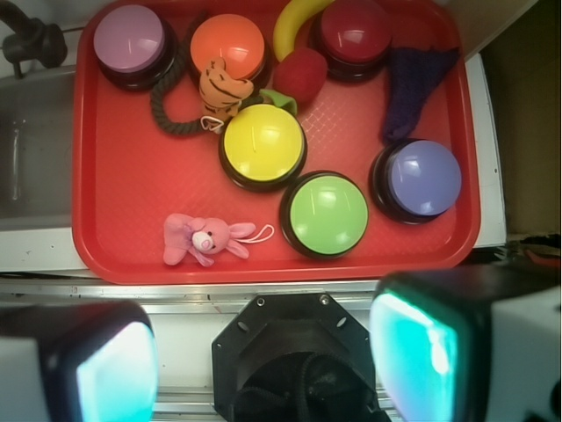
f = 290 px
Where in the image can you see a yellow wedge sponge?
No yellow wedge sponge in this image
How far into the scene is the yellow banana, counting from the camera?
Roughly 0.280 meters
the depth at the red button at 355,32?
Roughly 0.269 meters
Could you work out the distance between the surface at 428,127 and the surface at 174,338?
Roughly 0.340 meters
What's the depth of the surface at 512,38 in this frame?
Roughly 0.279 meters
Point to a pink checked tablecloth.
Not in frame
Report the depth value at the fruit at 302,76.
Roughly 0.258 meters
